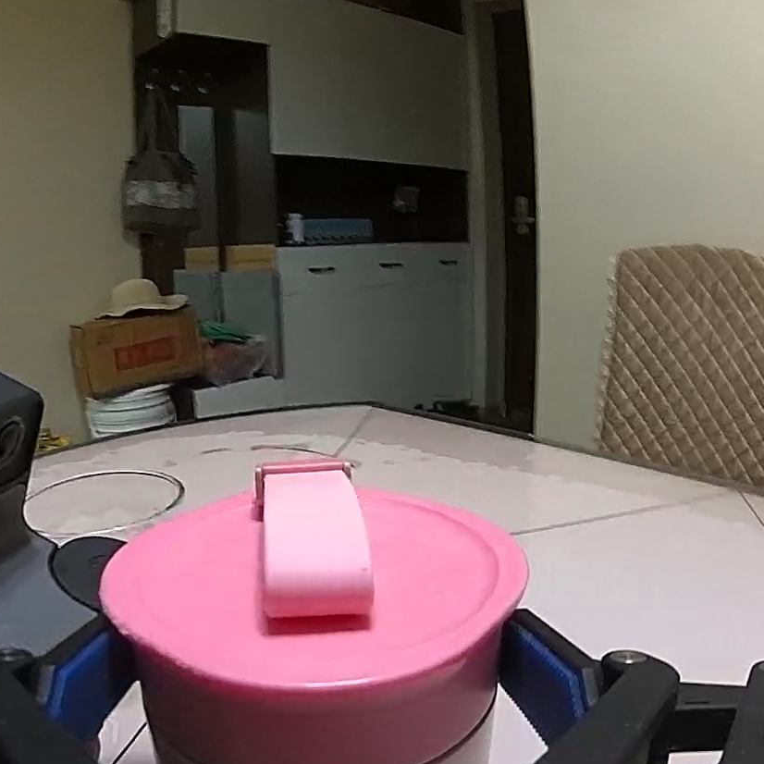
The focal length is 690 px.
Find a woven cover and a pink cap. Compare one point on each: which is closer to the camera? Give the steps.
Woven cover: pixel (710, 373), depth ≈ 105.7 cm
Pink cap: pixel (294, 702), depth ≈ 10.6 cm
Comparison: 10.6 < 105.7
Answer: pink cap
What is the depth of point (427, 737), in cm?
11.5
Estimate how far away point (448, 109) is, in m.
2.841
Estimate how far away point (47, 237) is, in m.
2.189
